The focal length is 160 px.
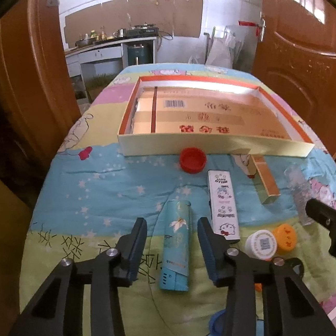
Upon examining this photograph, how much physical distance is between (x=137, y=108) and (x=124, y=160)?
0.398 ft

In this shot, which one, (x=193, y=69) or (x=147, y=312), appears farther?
(x=193, y=69)

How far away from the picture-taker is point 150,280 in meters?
0.10

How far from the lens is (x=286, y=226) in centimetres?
11.7

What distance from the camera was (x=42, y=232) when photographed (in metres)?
0.12

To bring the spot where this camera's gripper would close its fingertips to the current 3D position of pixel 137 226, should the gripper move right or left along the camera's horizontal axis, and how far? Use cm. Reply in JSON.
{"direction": "left", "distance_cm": 2.4}

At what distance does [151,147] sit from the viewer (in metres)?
0.18

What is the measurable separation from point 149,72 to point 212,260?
1.766 ft

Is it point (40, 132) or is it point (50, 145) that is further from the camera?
point (50, 145)

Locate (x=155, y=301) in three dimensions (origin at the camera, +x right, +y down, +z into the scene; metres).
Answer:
(-0.011, 0.104, 0.092)

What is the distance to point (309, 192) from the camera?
0.13 metres

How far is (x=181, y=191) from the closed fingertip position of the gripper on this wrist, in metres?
0.04

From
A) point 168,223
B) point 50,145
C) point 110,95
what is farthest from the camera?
point 110,95

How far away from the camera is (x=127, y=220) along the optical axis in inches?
5.46

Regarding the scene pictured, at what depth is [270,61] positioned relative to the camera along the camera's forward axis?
0.64m

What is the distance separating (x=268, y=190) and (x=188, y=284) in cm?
12.1

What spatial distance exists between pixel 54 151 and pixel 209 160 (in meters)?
0.23

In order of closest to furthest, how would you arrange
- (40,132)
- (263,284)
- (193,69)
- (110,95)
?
(263,284) → (40,132) → (110,95) → (193,69)

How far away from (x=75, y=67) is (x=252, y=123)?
1.89 meters

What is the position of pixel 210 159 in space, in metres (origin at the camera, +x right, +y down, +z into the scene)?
(0.053, -0.011, 0.190)

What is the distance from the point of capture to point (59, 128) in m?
0.21

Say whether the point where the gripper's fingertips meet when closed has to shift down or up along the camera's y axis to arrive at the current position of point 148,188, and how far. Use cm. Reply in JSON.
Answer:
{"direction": "up", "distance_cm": 2.5}

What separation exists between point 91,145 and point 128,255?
177 mm

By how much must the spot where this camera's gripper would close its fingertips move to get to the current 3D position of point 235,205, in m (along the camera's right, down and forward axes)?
(0.060, -0.010, 0.011)

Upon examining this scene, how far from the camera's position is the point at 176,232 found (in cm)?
12.4

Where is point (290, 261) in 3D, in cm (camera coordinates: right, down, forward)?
(11.5, 8.5, 9.4)

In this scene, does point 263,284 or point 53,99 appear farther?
point 53,99
